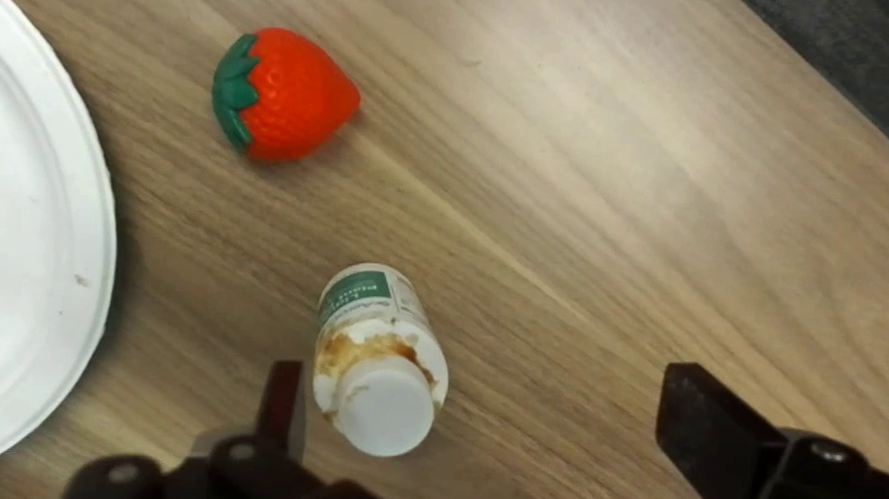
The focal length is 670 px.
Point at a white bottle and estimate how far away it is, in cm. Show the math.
Position in the image: (360, 313)
Edges: (314, 355), (446, 365)
Size in the image = sqrt((446 - 314)^2 + (365 - 355)^2) = 132 px
Physical size: about 4.0 cm
Distance from the camera = focal length * physical size / size in the image = 670 * 4.0 / 132 = 20.3 cm
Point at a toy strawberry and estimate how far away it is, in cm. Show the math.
Position in the image: (297, 95)
Edges: (231, 45), (320, 144)
Size in the image = sqrt((320 - 231)^2 + (144 - 45)^2) = 133 px
Physical size: about 4.2 cm
Distance from the camera = focal length * physical size / size in the image = 670 * 4.2 / 133 = 21.2 cm
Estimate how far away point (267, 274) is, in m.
0.270
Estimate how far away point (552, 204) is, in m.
0.267
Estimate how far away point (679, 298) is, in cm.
28.0
